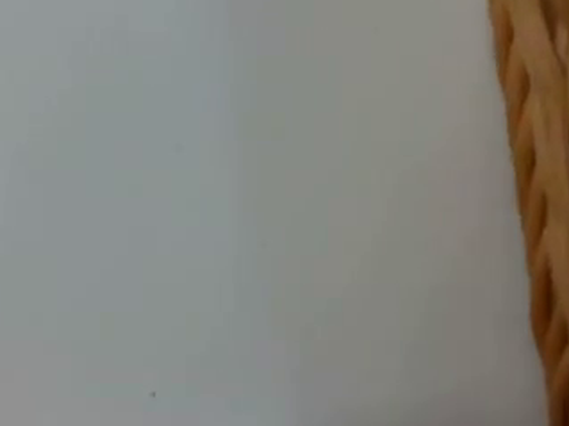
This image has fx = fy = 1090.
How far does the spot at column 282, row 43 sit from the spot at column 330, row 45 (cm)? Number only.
0.8

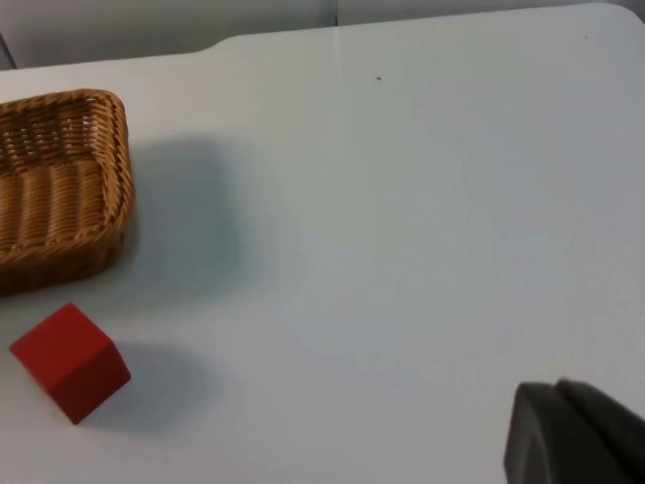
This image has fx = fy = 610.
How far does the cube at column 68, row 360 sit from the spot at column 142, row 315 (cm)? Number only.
9.1

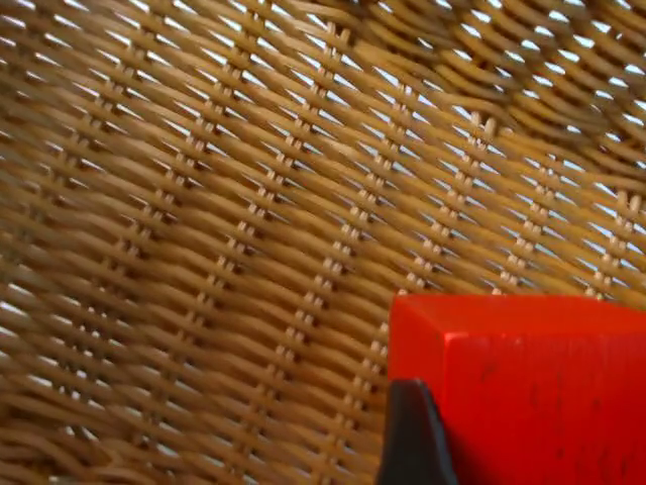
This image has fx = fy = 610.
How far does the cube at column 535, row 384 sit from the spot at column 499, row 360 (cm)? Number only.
0.7

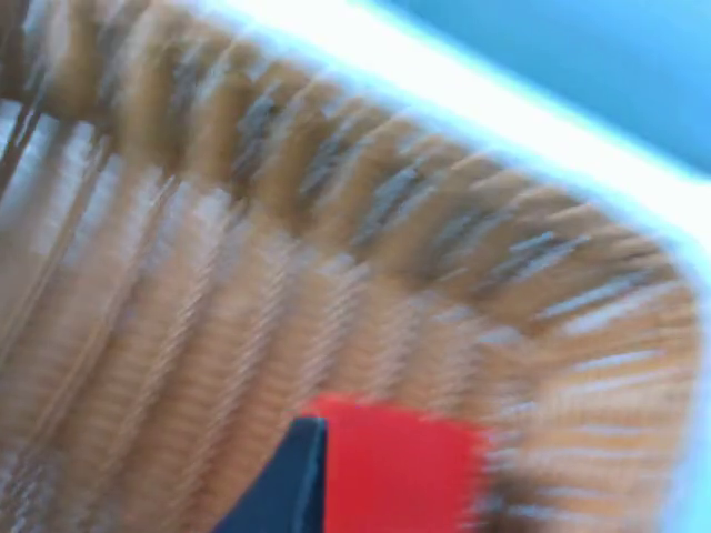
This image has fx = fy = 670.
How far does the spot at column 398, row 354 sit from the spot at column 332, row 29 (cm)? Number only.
17.7

